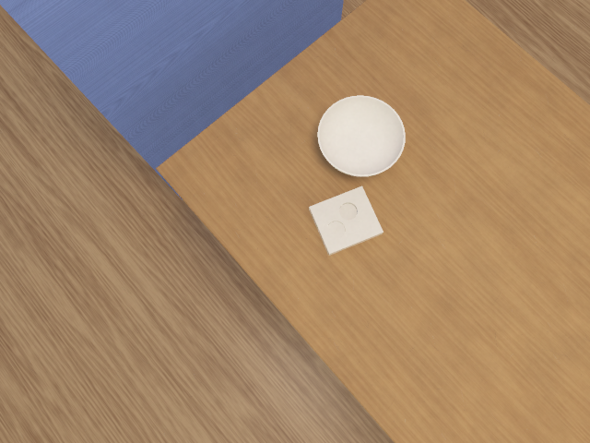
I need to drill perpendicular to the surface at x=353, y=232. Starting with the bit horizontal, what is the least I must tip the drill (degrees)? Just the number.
90
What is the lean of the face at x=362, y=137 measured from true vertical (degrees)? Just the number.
90
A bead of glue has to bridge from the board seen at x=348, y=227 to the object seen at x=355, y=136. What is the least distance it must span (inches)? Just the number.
0.7
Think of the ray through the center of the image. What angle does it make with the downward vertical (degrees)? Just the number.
14
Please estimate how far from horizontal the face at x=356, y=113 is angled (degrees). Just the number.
43
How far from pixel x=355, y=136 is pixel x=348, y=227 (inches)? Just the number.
7.2
